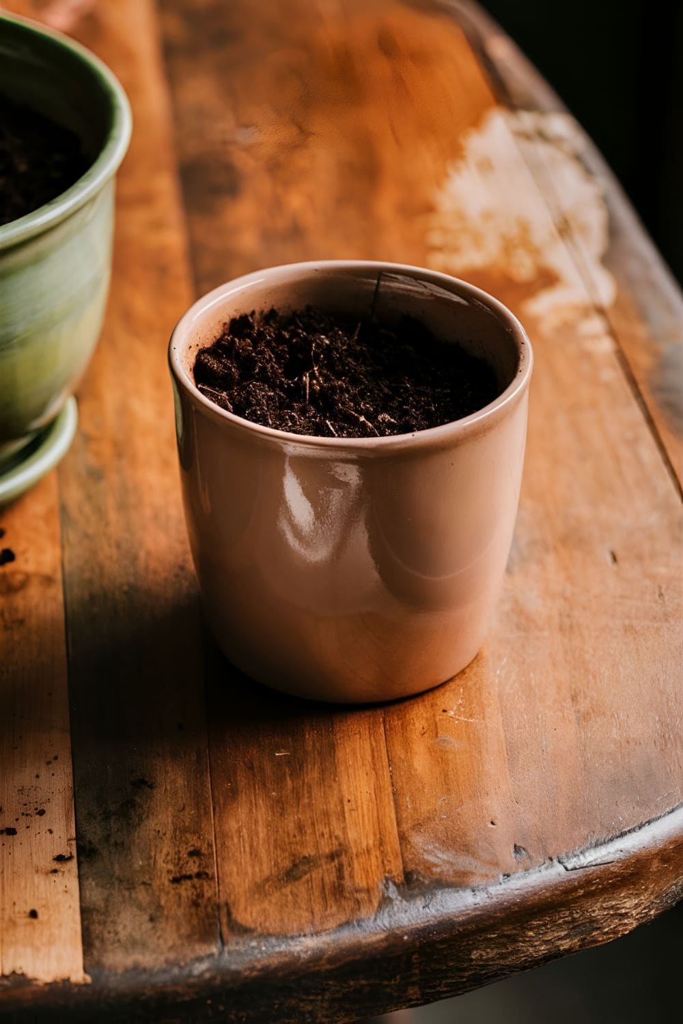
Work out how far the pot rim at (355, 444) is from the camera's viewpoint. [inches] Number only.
22
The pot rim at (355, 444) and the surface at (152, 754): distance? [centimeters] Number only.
14
